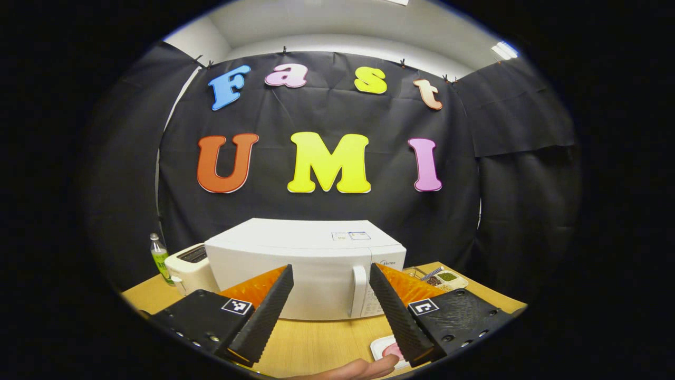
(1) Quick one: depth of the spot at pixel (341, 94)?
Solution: 703 mm
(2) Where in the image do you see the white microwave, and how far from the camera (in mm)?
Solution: (305, 264), 267 mm
